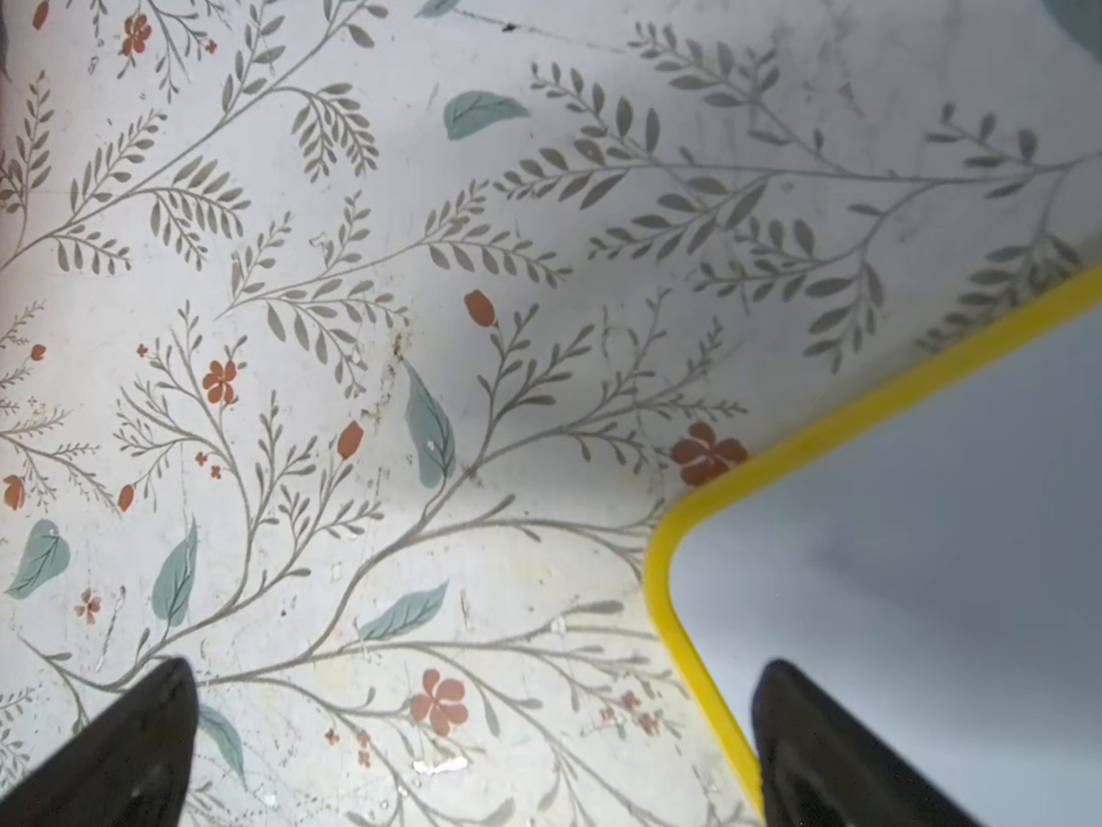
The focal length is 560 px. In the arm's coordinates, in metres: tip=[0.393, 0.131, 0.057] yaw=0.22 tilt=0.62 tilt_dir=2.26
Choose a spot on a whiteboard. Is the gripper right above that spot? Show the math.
Whiteboard: at (1027, 572)
Going straight down, the gripper lands at: (543, 609)
Gap right in the picture ~ 0.097 m
Gap up in the picture ~ 0.016 m
Picture right, in the arm's axes = (cos(yaw), sin(yaw)) = (cos(0.22), sin(0.22)) = (0.976, 0.218)
Picture up, in the arm's axes = (-sin(yaw), cos(yaw)) = (-0.218, 0.976)
Move = gap right * picture right + gap up * picture up = 0.097 * (0.976, 0.218) + 0.016 * (-0.218, 0.976) = (0.091, 0.037) m
Goal = tip + move = (0.393, 0.131) + (0.091, 0.037) = (0.484, 0.168) m
Distance to move = sqrt(0.091**2 + 0.037**2) = 0.098 m
Lined up (within 0.02 m)? 0.098 >= 0.02, so no
